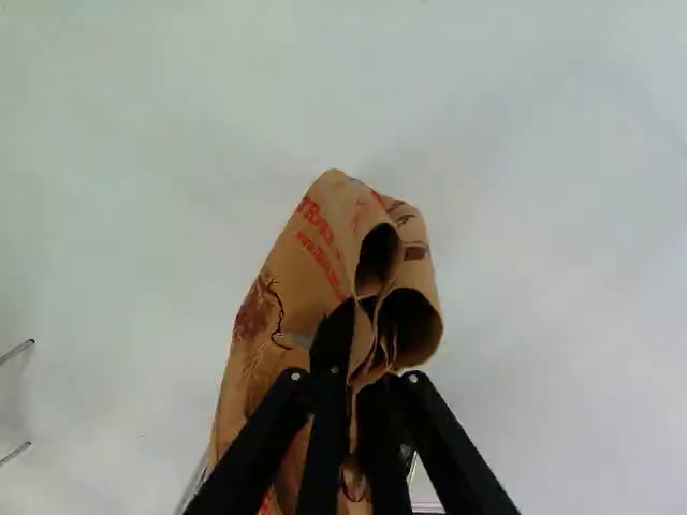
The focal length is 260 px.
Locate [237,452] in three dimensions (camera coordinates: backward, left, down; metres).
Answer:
(-0.090, 0.041, 0.066)

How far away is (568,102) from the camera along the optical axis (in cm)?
54.0

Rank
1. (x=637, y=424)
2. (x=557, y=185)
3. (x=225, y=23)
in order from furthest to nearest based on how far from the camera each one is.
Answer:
(x=637, y=424)
(x=557, y=185)
(x=225, y=23)

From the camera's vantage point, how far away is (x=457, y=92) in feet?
1.77

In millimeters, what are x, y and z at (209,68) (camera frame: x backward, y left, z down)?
(-525, 299, -412)

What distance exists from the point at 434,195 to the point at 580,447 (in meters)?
1.03

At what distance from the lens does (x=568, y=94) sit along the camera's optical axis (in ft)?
1.76

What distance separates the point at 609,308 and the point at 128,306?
4.399ft

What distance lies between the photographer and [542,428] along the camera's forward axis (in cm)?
83.4

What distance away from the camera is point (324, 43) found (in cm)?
51.2

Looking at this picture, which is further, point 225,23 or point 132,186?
point 132,186

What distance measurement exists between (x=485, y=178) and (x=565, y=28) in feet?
1.05

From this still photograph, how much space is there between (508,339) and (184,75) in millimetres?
1024

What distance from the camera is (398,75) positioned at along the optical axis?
530mm

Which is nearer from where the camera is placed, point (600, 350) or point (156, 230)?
point (156, 230)

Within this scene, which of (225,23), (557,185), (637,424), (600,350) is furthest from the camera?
(637,424)

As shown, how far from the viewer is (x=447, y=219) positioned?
2.050 ft

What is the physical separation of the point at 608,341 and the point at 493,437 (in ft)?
1.52

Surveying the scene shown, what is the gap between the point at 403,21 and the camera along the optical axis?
19.66 inches

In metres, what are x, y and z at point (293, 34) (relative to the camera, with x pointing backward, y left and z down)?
(-0.507, 0.121, -0.464)

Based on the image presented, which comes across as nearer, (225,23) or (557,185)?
(225,23)

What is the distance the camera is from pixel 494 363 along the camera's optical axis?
756 mm

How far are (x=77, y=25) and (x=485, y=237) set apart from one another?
1011mm
